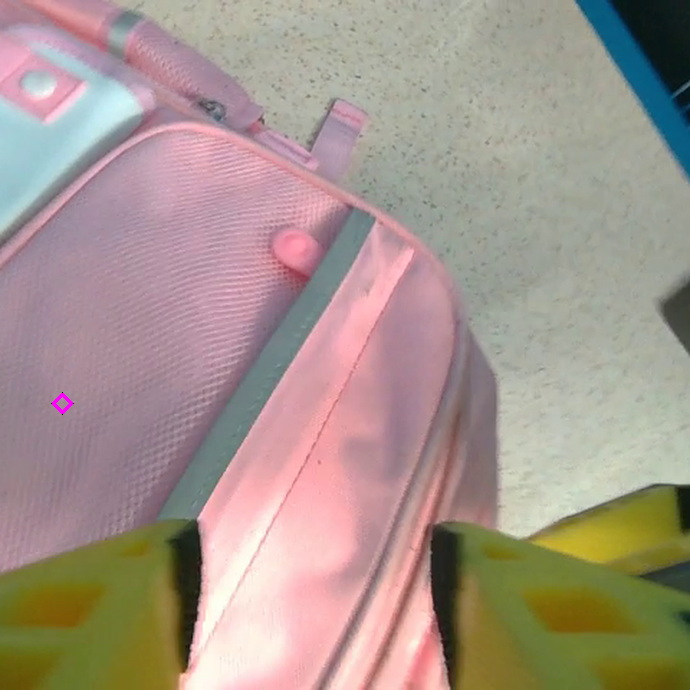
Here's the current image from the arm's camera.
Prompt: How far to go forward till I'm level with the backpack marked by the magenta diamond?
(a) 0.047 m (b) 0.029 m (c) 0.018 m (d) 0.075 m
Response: d

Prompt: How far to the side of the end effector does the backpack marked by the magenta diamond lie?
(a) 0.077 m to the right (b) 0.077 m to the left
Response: b

